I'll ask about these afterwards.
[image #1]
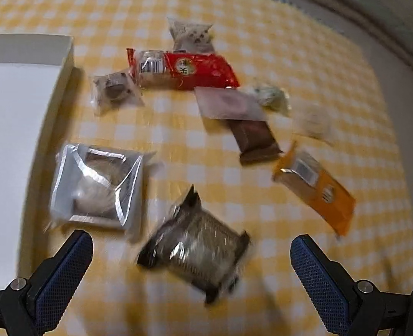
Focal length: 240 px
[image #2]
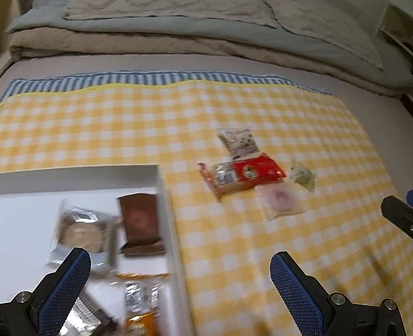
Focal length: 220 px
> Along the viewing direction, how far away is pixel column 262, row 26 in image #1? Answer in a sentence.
It's about 18.0 in away.
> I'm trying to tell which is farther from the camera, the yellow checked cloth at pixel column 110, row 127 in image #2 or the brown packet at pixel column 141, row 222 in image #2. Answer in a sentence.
The yellow checked cloth lies farther out.
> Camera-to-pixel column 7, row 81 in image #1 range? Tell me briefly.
9.2 in or so.
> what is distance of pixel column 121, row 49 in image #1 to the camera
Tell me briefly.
About 12.9 in from the camera.
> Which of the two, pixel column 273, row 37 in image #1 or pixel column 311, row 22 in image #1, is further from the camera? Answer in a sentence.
The farther one is pixel column 311, row 22 in image #1.
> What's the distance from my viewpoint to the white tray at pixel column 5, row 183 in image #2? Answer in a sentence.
Its depth is about 8.1 in.
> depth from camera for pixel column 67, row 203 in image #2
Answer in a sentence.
I'd estimate 9.6 in.
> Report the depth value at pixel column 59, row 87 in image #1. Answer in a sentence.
The depth is 9.4 in.
